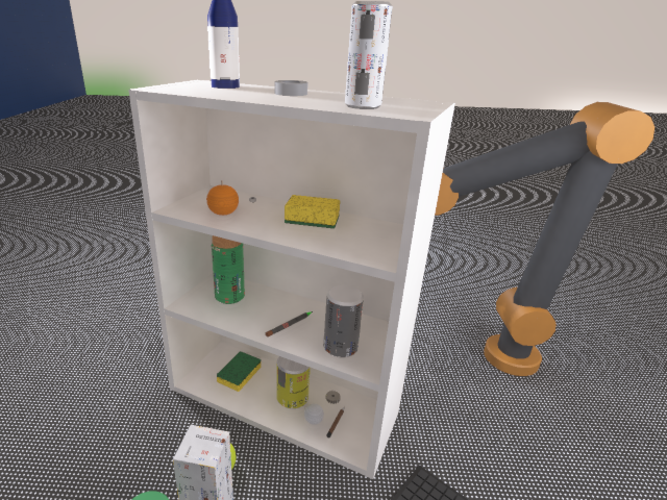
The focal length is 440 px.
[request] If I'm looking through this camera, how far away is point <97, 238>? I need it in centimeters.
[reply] 169.9 centimetres.
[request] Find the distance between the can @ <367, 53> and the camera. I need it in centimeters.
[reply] 59.5 centimetres.
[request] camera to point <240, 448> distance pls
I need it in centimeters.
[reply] 89.9 centimetres.
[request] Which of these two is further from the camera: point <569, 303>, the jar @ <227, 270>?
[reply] Point <569, 303>.
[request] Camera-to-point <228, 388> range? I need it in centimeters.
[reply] 102.4 centimetres.
